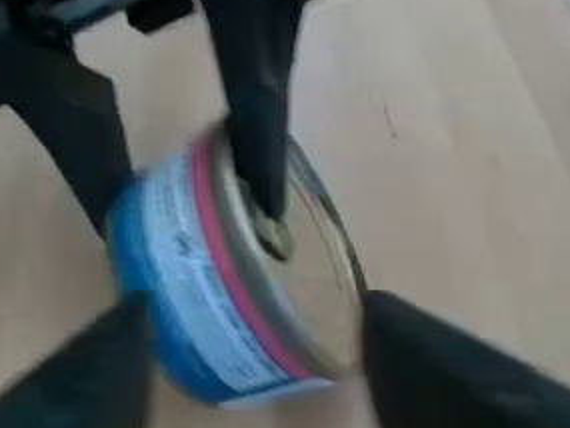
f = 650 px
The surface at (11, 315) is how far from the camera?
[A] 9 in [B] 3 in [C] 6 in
A
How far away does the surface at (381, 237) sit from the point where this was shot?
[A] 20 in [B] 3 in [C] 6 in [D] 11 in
D
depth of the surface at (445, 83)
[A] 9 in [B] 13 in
B
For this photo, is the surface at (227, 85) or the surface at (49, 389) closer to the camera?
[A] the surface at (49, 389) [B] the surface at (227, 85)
A
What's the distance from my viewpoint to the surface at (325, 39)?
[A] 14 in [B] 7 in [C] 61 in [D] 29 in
A
